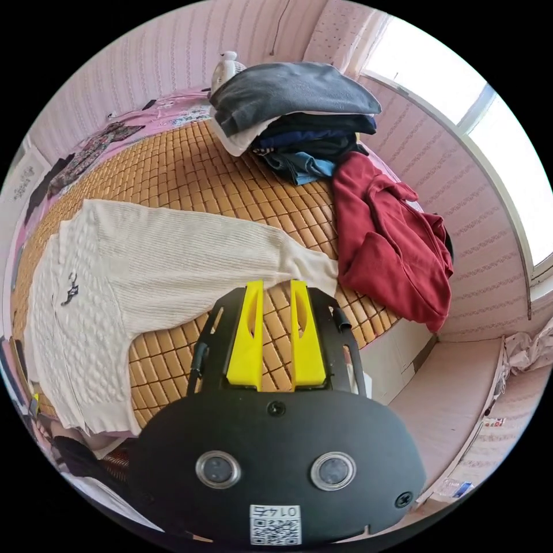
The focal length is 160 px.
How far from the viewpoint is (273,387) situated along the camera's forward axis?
0.235 meters

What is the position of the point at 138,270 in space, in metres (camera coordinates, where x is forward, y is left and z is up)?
(0.247, 0.262, 0.020)

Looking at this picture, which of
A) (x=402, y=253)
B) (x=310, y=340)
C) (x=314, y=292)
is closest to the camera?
(x=310, y=340)

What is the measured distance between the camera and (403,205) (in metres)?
0.382

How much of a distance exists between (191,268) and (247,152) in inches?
14.30

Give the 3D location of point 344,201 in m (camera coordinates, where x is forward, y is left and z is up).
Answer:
(0.337, -0.166, 0.186)

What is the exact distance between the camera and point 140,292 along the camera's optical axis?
239 mm

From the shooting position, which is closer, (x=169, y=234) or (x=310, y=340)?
(x=310, y=340)

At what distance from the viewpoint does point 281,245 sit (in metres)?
0.300

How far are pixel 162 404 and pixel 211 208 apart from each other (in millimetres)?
393

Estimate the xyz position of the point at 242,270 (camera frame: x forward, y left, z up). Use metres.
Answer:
(0.277, 0.055, 0.017)

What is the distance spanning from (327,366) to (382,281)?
299 mm

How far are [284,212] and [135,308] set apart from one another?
1.157ft

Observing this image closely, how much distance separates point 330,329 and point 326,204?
0.357 m

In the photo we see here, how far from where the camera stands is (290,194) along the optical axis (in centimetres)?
34.5

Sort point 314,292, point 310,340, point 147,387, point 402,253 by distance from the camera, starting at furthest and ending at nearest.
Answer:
1. point 402,253
2. point 147,387
3. point 314,292
4. point 310,340

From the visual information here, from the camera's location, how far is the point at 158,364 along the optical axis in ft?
0.710

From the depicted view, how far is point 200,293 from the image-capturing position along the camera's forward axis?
0.847ft

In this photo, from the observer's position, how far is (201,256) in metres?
0.273

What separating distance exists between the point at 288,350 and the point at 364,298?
18.7cm

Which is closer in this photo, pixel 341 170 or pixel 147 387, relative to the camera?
pixel 147 387

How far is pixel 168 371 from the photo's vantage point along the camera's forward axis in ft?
0.711

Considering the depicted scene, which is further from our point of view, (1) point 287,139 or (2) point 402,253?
(2) point 402,253
